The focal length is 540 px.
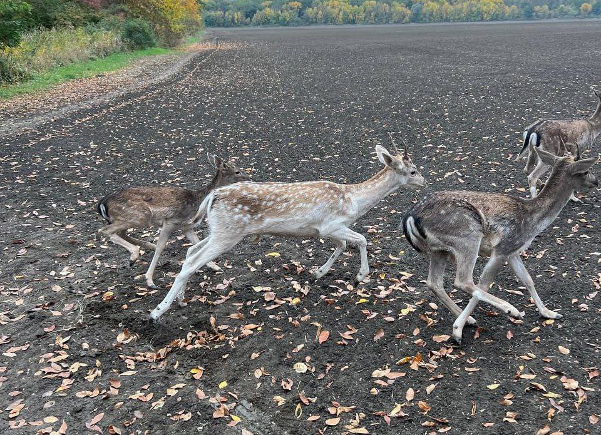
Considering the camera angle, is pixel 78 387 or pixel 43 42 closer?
pixel 78 387

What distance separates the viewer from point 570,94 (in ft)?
55.7

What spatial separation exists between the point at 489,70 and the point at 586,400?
21861 millimetres

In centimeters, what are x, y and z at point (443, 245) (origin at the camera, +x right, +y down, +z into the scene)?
(136, 26, 512)

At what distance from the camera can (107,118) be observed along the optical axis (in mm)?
16344

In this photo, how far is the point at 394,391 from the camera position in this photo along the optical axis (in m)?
4.49

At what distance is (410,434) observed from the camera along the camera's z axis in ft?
13.2

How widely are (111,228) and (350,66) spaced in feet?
77.2

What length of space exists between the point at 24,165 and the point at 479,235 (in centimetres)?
984

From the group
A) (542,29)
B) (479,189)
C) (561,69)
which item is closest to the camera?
(479,189)

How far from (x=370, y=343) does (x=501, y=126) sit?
9727 mm

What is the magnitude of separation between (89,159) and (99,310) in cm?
685

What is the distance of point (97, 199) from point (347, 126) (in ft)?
23.6

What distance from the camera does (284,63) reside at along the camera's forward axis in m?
31.9

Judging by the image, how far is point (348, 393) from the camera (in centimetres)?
451

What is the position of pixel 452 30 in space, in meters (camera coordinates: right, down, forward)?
(18.02, -22.05, 63.91)

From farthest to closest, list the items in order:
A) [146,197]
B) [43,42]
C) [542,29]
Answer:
[542,29] → [43,42] → [146,197]

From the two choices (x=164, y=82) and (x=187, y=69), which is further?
(x=187, y=69)

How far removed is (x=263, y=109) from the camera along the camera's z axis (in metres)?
17.4

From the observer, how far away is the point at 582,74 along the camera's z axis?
70.1ft

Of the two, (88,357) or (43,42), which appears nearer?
(88,357)

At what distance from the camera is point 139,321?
5.63 meters

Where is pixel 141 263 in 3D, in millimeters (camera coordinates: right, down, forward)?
(-2061, 591, 6992)
